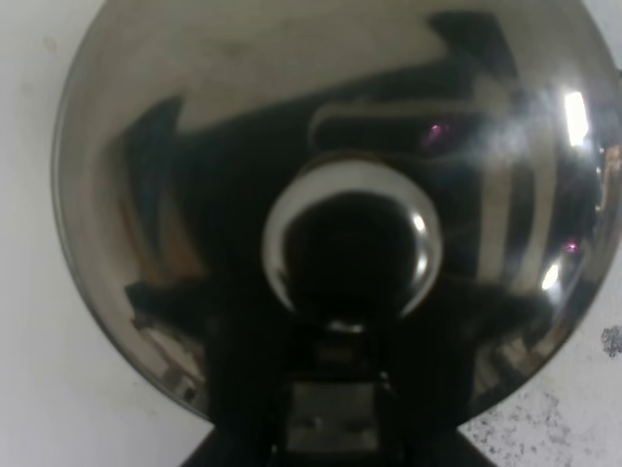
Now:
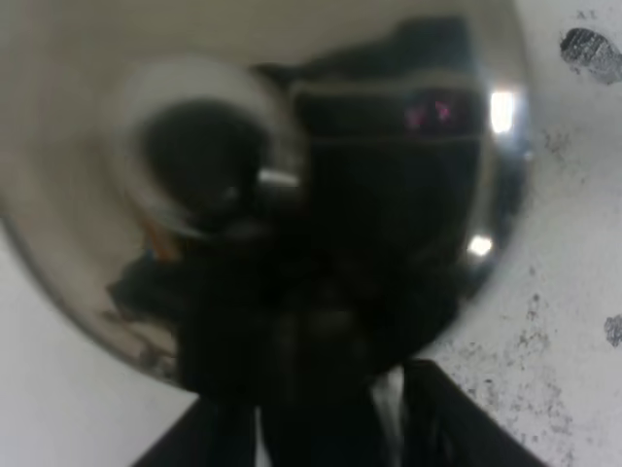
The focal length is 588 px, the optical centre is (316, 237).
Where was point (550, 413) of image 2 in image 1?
[548, 424]
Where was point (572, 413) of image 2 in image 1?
[570, 424]
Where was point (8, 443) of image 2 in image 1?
[10, 451]
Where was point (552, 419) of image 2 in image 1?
[550, 429]
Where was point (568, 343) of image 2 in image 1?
[565, 354]
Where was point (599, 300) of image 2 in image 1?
[596, 311]
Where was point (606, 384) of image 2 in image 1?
[604, 395]
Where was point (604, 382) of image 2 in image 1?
[602, 393]
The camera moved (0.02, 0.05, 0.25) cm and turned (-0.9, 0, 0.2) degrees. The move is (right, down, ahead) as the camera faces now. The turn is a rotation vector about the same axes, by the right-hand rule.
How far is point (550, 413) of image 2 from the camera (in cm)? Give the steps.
Match in image 1: (548, 424)
Lens distortion: small
Corrected for the turn = (548, 424) rotated by (0.9, 0, -0.2) degrees = (548, 413)
Shift in x = 548 - 550 = -2 px, too small to triangulate
Estimated depth: about 17.5 cm
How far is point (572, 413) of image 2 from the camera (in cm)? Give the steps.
Match in image 1: (570, 424)
Lens distortion: small
Corrected for the turn = (570, 424) rotated by (0.9, 0, -0.2) degrees = (569, 413)
Shift in x = 569 - 572 = -3 px, too small to triangulate
Estimated depth: about 17.5 cm
